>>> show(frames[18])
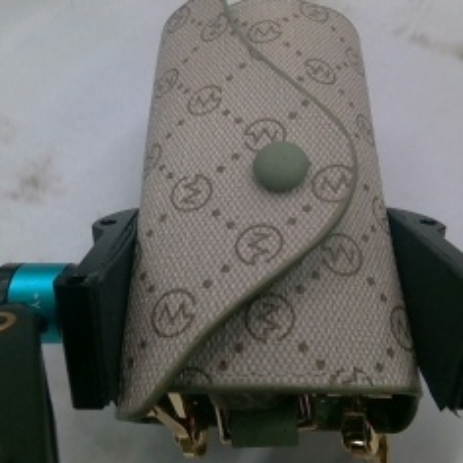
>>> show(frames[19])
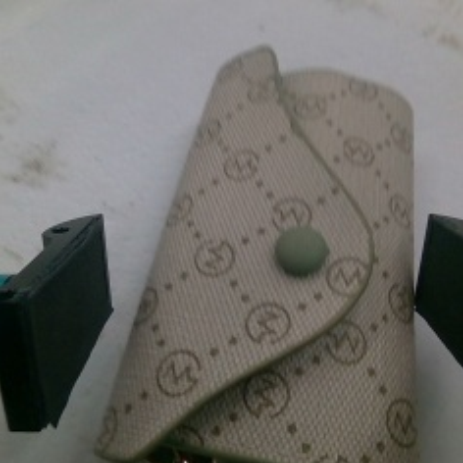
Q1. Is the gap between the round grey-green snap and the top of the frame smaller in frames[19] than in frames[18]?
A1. No.

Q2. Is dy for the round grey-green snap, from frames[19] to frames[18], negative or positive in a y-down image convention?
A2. Negative.

